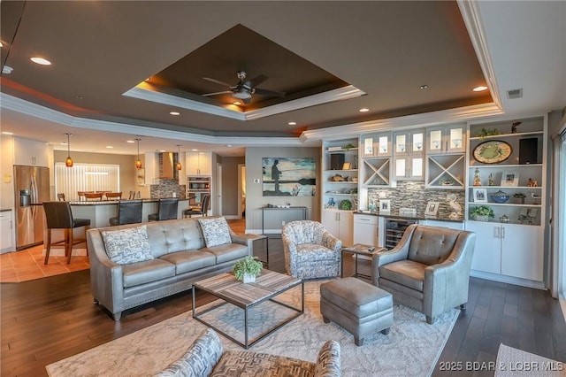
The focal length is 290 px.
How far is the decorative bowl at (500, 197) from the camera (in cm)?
442.6
